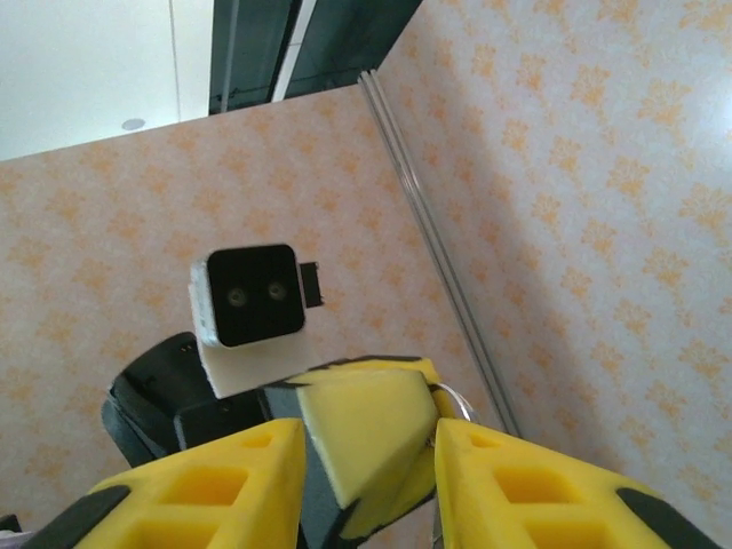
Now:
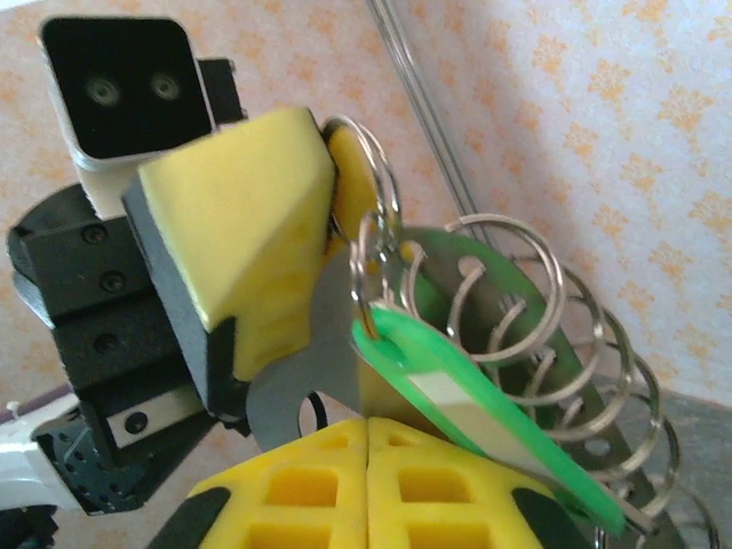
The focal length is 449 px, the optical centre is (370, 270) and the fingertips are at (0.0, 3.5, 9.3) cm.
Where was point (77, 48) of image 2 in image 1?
[228, 270]
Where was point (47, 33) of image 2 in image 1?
[211, 260]
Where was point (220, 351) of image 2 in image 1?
[341, 520]
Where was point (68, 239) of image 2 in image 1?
[207, 411]
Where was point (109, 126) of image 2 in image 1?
[237, 320]
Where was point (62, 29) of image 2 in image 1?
[221, 257]
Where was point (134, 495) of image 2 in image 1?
out of view
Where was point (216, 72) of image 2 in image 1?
[306, 271]
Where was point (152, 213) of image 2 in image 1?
[307, 424]
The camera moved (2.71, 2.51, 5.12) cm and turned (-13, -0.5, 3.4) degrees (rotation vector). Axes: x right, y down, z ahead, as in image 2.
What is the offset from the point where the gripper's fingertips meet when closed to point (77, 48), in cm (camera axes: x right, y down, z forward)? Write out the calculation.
In image 1: (228, 270)
Lens distortion: small
Without the rotation = (228, 270) rotated by (13, 0.5, -3.4) degrees = (226, 175)
Shift in x = 226 - 77 = 149 px
Pixels from centre = 226 - 370 = -144 px
Depth = (focal length × move right - pixels from centre × move ahead) / shift = (449 × 2.71 - (-144) × 5.12) / 149 = (1216.79 - (-737.28)) / 149 = 1954.07 / 149 = 13.1 cm
Right of the camera = (x - centre x) × depth / focal length = (77 - 370) × 13.1 / 449 = -8.5 cm
Down from the camera = (y - centre y) × depth / focal length = (48 - 270) × 13.1 / 449 = -6.5 cm
From the fingertips = (right, down, depth) - fingertips = (-8.5, -6.5, 13.1) - (0.0, 3.5, 9.3) = (-8.5, -10.0, 3.8) cm
Between the fingers? no
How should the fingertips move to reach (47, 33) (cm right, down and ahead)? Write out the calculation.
In image 1: (211, 260)
Lens distortion: small
Without the rotation = (211, 260) rotated by (13, 0.5, -3.4) degrees = (207, 166)
Shift in x = 207 - 47 = 160 px
Pixels from centre = 207 - 370 = -163 px
Depth = (focal length × move right - pixels from centre × move ahead) / shift = (449 × 2.71 - (-163) × 5.12) / 160 = (1216.79 - (-834.56)) / 160 = 2051.35 / 160 = 12.8 cm
Right of the camera = (x - centre x) × depth / focal length = (47 - 370) × 12.8 / 449 = -9.2 cm
Down from the camera = (y - centre y) × depth / focal length = (33 - 270) × 12.8 / 449 = -6.8 cm
From the fingertips = (right, down, depth) - fingertips = (-9.2, -6.8, 12.8) - (0.0, 3.5, 9.3) = (-9.2, -10.3, 3.5) cm
Between the fingers? no
